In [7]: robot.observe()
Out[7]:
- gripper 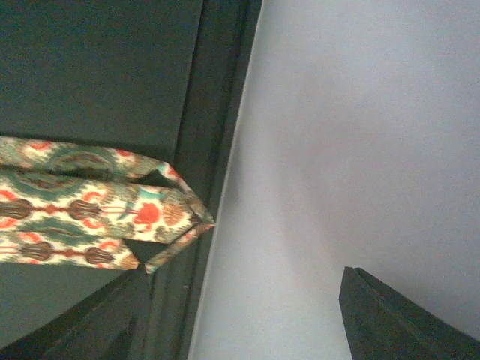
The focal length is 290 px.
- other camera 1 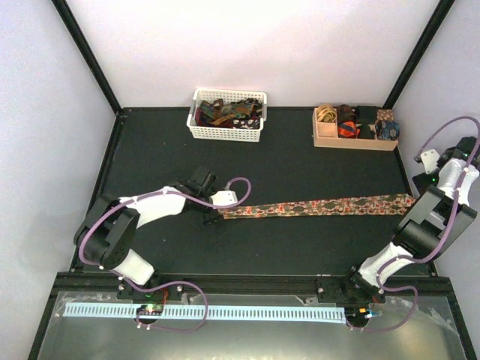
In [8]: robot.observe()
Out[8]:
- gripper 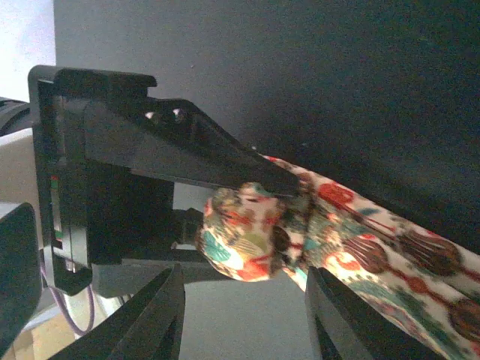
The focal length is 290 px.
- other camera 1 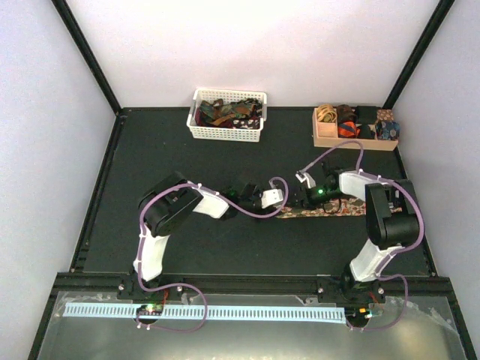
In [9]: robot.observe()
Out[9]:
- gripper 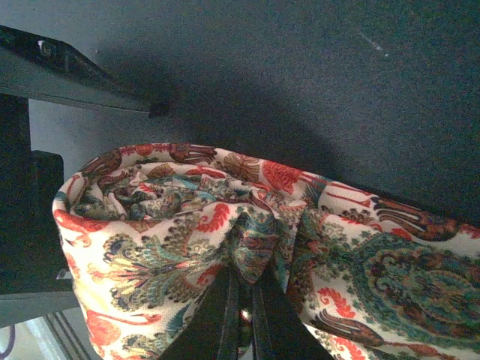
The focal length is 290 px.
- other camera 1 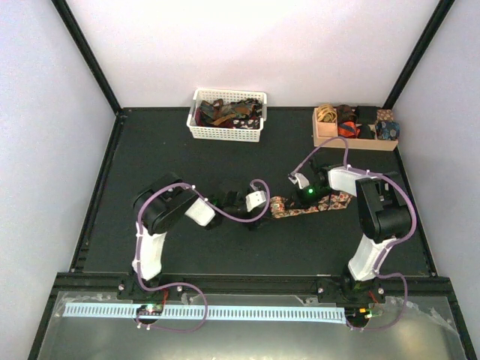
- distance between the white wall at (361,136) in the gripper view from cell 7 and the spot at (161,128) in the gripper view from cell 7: 4.7 inches
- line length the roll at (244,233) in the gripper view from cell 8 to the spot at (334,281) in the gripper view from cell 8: 1.5 inches
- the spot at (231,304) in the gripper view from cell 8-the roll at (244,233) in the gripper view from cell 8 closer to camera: the roll at (244,233) in the gripper view from cell 8
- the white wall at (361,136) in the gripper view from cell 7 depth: 5.1 inches
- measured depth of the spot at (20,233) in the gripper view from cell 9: 4.6 inches
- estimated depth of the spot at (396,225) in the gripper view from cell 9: 2.8 inches
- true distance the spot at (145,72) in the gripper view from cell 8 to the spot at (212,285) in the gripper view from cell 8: 7.3 inches
